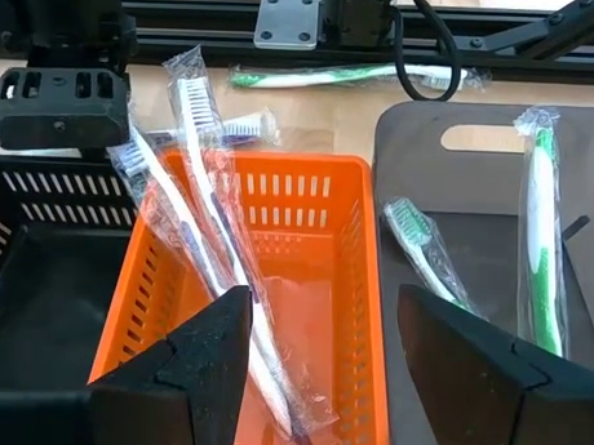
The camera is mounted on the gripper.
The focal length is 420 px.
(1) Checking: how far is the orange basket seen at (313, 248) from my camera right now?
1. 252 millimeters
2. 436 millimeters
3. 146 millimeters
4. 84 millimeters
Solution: 1. 252 millimeters
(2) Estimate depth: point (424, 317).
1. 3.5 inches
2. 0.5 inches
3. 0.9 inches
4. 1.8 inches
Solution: 1. 3.5 inches
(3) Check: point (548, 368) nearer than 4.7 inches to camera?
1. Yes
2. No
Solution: 1. Yes
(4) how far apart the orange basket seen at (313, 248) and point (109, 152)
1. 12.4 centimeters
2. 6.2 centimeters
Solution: 1. 12.4 centimeters
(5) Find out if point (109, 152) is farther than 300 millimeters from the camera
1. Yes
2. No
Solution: 2. No
